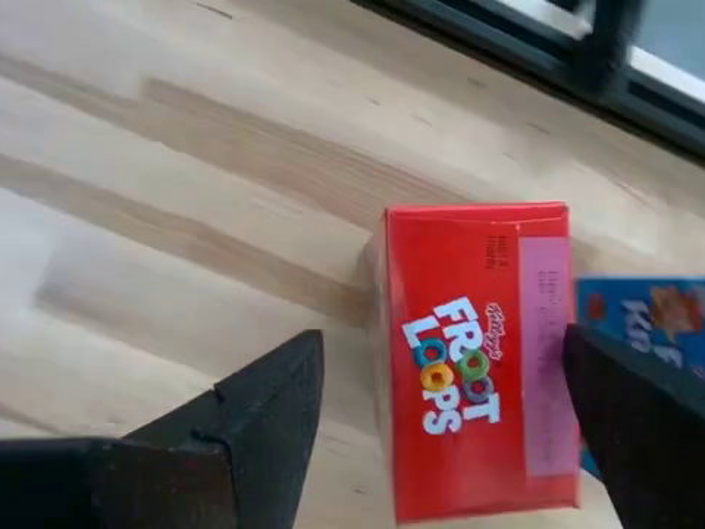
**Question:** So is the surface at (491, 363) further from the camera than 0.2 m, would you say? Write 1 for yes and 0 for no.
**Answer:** 0

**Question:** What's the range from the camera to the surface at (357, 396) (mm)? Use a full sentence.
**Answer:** From the lens, the surface at (357, 396) is about 223 mm away.

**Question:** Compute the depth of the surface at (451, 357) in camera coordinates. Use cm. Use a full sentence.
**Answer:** Along the camera's viewing axis, the surface at (451, 357) is 10.5 cm out.

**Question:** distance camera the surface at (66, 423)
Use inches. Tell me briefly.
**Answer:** The depth of the surface at (66, 423) is 8.7 in.

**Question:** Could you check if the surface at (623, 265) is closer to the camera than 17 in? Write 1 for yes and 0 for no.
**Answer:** 1

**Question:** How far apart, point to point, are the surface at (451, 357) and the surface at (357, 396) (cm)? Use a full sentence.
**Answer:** The actual distance between the surface at (451, 357) and the surface at (357, 396) is close to 12.7 cm.

